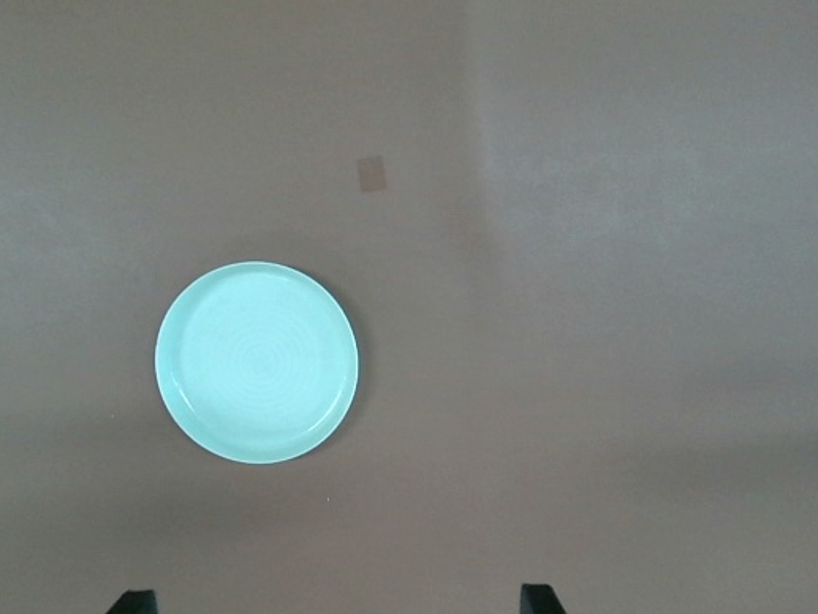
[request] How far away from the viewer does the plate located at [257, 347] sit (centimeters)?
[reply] Around 56.7 centimeters.
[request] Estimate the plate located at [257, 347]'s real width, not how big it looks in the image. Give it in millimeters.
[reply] Somewhere near 186 millimeters.
